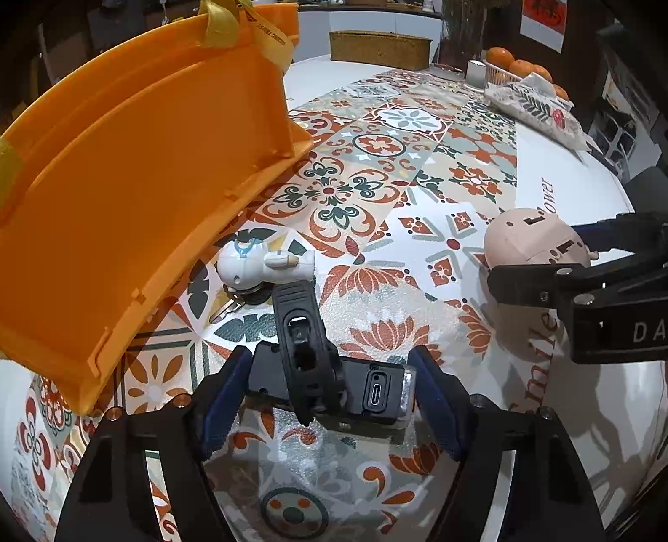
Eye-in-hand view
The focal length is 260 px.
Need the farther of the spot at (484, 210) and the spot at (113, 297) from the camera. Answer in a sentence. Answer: The spot at (484, 210) is farther.
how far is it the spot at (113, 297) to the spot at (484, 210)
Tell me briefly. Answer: 27.0 centimeters
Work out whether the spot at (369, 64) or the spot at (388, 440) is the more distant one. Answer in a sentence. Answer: The spot at (369, 64) is farther.
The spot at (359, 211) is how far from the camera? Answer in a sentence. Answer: It's about 18.0 centimeters away.
